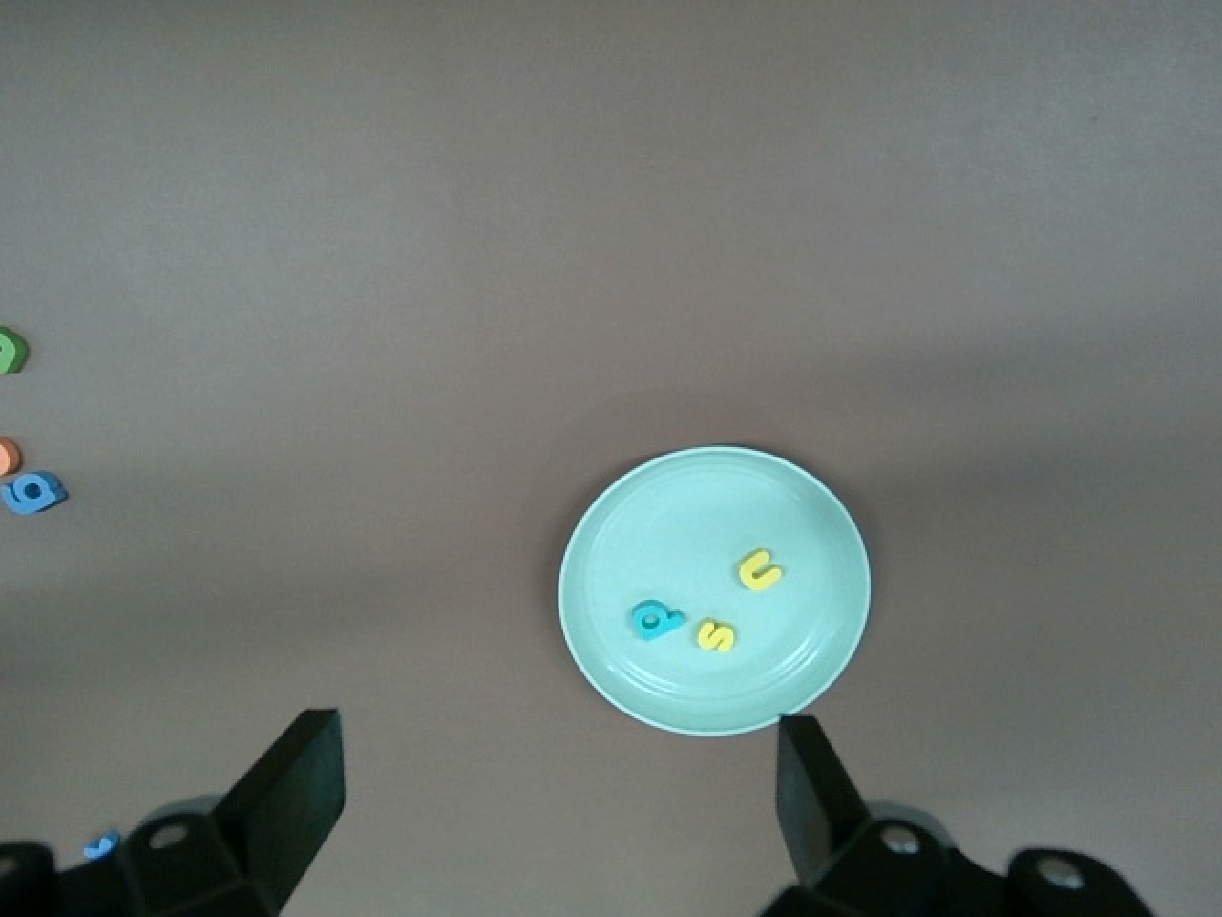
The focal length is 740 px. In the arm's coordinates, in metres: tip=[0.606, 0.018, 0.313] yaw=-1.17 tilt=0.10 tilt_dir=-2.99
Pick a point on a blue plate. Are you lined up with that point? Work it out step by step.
Blue plate: pixel (659, 549)
Where the gripper would land: (605, 451)
Gap right in the image ≈ 0.034 m
Gap up in the image ≈ -0.066 m
Image right, in the arm's axes = (cos(yaw), sin(yaw)) = (cos(-1.17), sin(-1.17)) = (0.390, -0.921)
Image up, in the arm's axes = (-sin(yaw), cos(yaw)) = (0.921, 0.390)
Move = gap right · image right + gap up · image up = 0.034 · (0.390, -0.921) + (-0.066) · (0.921, 0.390) = (-0.048, -0.057) m
New position = tip + move = (0.606, 0.018) + (-0.048, -0.057) = (0.558, -0.039) m
Distance to move = √((-0.048)² + (-0.057)²) = 0.075 m
Lined up (within 0.02 m)? 0.075 ≥ 0.02, so no
